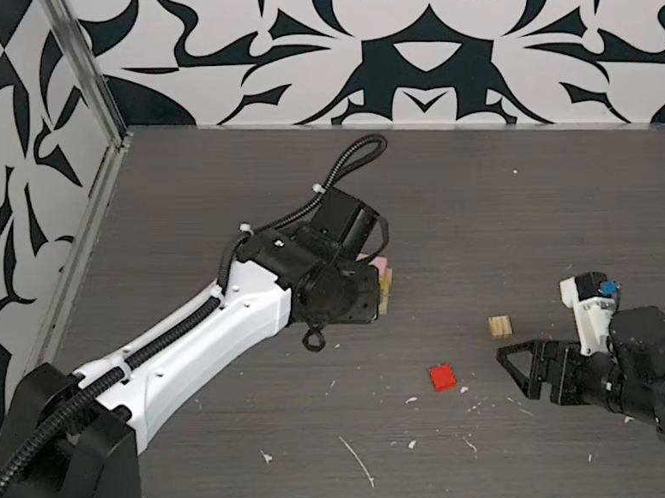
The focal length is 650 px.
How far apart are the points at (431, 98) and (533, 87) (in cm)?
19.3
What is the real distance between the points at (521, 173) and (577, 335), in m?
0.51
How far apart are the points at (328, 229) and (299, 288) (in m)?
0.09
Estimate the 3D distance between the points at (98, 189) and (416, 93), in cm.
62.3
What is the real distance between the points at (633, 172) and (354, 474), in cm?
72.5
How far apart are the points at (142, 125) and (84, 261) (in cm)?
30.6
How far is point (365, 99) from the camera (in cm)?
123.1
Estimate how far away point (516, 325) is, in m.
0.97
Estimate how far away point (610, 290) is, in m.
0.72
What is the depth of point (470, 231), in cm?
109.1
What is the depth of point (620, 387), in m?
0.67
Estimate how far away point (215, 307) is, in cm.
52.6
